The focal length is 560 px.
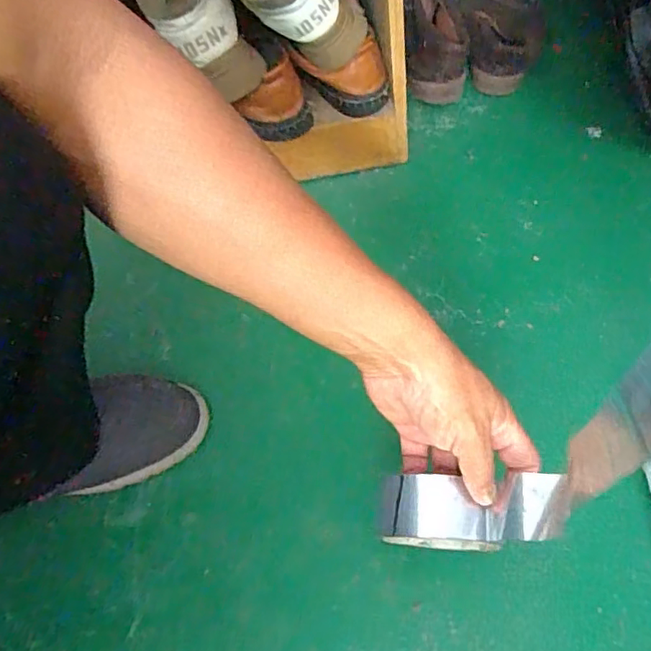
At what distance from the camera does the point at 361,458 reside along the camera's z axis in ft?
1.81

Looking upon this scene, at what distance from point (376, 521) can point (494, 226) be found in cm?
37.2

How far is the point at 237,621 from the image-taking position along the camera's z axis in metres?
0.49

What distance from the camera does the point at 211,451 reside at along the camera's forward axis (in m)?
0.59

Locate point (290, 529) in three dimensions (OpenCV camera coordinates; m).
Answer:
(-0.026, 0.178, 0.536)

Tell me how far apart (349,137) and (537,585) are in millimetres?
520

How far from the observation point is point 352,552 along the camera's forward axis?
1.664 ft

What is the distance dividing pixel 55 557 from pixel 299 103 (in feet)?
1.61

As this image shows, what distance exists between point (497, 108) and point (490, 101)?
0.77 inches

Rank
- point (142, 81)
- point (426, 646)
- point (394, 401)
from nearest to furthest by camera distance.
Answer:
point (142, 81), point (394, 401), point (426, 646)

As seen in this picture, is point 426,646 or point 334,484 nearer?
point 426,646

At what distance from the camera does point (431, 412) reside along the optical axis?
1.158 feet

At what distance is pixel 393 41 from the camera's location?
0.57 meters

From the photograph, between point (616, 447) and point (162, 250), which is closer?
point (616, 447)

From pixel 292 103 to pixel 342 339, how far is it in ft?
1.24

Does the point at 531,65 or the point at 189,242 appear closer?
the point at 189,242

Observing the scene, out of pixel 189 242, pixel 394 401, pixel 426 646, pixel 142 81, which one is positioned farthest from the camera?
pixel 426 646

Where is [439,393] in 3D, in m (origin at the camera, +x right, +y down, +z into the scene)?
(0.073, 0.041, 0.346)

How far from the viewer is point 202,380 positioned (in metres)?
0.63

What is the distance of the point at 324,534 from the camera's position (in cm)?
52.4

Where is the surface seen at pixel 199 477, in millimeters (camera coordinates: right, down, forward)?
(-114, 141, 583)

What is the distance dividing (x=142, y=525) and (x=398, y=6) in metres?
0.56

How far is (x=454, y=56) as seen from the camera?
2.367 ft
